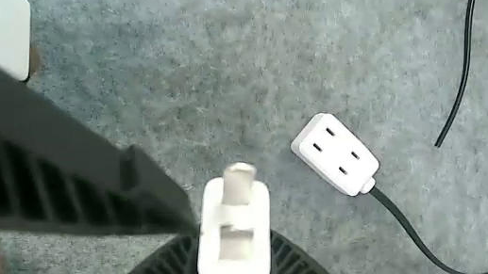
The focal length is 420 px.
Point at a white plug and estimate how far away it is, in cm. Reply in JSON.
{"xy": [326, 145], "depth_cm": 25.3}
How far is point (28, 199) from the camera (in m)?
0.061
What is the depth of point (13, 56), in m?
0.200
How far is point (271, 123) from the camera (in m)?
0.263
